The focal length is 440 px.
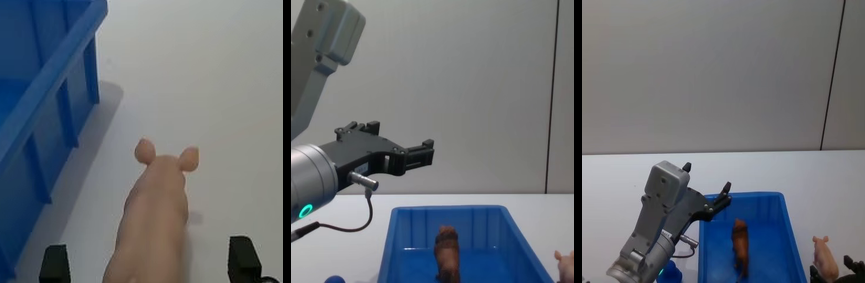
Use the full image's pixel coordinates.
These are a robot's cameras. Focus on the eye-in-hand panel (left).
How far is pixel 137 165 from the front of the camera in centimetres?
27.1

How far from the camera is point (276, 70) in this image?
1.137ft

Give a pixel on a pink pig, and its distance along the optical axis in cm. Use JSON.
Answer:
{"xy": [153, 232], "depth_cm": 17.2}

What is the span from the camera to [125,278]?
0.158m

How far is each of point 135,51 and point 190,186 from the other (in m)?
0.156

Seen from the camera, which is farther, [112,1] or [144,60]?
[112,1]

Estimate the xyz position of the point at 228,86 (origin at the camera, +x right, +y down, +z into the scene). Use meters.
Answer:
(0.066, -0.041, 0.331)

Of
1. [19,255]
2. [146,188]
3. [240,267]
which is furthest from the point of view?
[19,255]

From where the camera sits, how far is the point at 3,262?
0.199 metres

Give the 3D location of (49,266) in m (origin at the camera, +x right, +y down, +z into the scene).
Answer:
(-0.034, 0.046, 0.157)

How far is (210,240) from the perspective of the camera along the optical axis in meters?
0.230

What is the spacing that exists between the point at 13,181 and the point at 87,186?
68 millimetres

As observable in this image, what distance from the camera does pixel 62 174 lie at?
26.5 cm

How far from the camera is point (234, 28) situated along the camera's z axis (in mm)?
396

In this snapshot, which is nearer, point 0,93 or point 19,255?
point 19,255

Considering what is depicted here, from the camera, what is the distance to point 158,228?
175 millimetres

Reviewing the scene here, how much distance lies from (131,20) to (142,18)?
0.034ft

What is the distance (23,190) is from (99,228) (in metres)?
0.049

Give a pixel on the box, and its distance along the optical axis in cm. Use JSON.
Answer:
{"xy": [51, 138], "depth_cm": 23.7}
